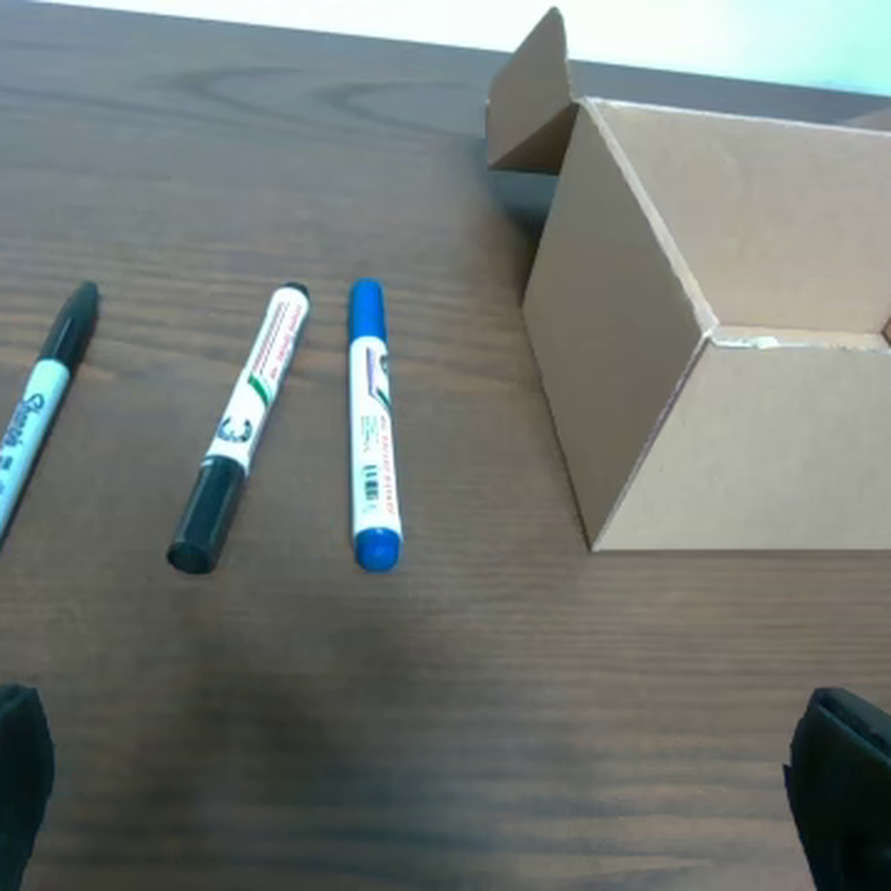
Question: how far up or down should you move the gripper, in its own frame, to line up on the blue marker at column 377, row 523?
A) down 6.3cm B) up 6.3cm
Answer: A

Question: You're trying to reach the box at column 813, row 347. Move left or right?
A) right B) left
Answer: A

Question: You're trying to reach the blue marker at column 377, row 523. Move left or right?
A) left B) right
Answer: A

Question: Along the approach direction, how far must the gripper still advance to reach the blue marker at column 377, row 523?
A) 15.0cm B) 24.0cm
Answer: A

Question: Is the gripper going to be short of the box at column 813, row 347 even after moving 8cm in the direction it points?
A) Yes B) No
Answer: A

